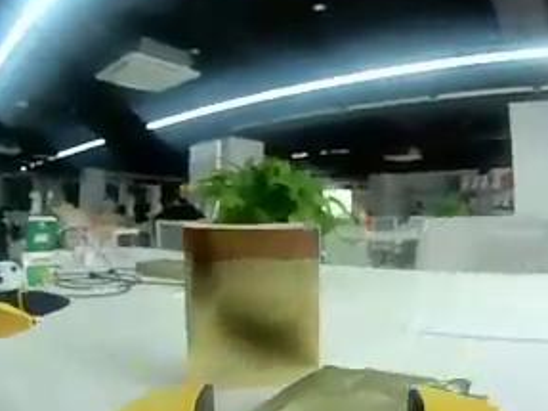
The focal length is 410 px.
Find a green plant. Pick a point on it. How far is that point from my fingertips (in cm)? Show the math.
Where the fingertips would meet: at (358, 362), depth ≈ 12.8 cm
Green plant: at (268, 190), depth ≈ 94.7 cm
Ahead = object depth − fingertip depth = 94.7 − 12.8 = 81.9 cm
Right of the fingertips ≈ -14.5 cm
Down from the fingertips ≈ -7.2 cm
Straight-line distance = √(ahead² + right² + down²) = √(81.9² + (-14.5)² + (-7.2)²) = 83.5 cm
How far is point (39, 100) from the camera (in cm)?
420.2
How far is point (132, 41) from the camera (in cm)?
344.8
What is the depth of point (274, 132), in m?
5.797
